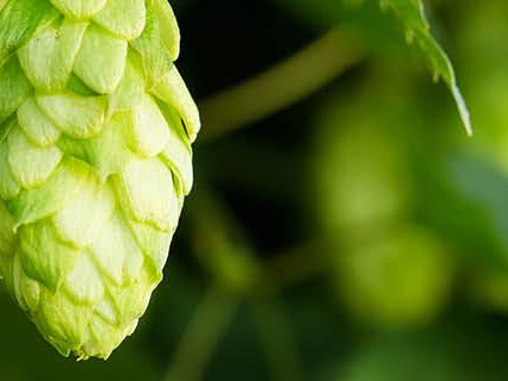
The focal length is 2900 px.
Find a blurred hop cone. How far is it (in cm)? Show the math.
Pixel: (378, 210)
Edges: (369, 82), (400, 326)
Size in the image = √((400 − 369)² + (326 − 82)²) = 246 px
True size ≈ 3.8 cm
Distance from the camera = focal length × true size ÷ size in the image = 2900 × 3.8 ÷ 246 = 44.8 cm
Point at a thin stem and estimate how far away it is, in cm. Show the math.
Pixel: (280, 82)
Edges: (200, 132), (358, 42)
Size in the image = √((358 − 200)² + (132 − 42)²) = 182 px
True size ≈ 2.9 cm
Distance from the camera = focal length × true size ÷ size in the image = 2900 × 2.9 ÷ 182 = 46.2 cm
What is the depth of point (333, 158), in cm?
45.4
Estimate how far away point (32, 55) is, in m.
0.275
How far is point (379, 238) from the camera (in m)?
0.442
